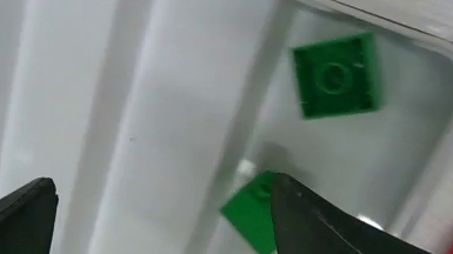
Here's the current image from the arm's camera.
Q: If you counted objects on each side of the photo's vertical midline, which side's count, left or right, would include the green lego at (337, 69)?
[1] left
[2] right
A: 2
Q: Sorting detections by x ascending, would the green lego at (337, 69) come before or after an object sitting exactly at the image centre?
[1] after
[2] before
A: 1
